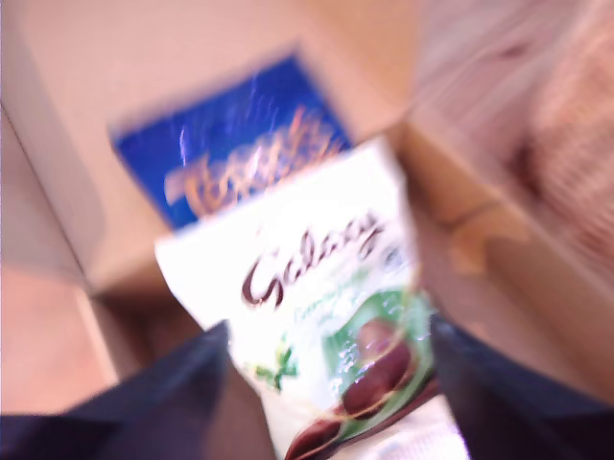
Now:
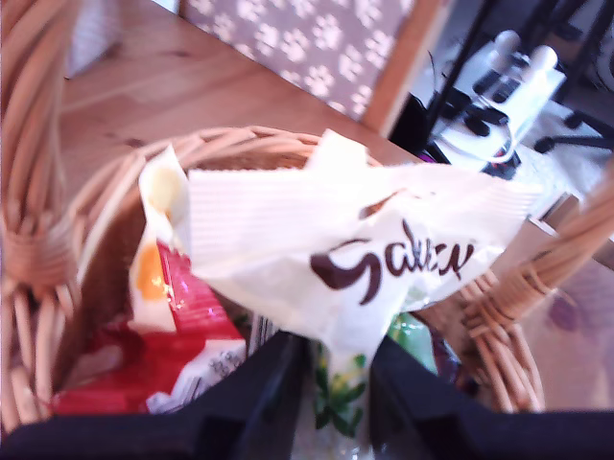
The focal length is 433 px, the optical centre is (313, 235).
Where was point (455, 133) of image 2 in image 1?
out of view
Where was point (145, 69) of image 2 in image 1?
out of view
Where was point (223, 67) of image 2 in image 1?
out of view
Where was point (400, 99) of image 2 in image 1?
out of view
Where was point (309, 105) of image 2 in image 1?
out of view
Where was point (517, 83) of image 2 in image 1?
out of view
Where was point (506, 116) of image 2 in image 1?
out of view
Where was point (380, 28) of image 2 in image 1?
out of view
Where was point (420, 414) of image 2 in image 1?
on the gripper
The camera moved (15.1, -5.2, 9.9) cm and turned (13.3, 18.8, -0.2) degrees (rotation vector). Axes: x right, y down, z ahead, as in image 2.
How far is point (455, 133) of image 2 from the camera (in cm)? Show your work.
Same point in image 1: out of view, so can't triangulate
Estimated depth ≈ 119.9 cm
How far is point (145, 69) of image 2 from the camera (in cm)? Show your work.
Same point in image 1: out of view, so can't triangulate
Estimated depth ≈ 45.3 cm
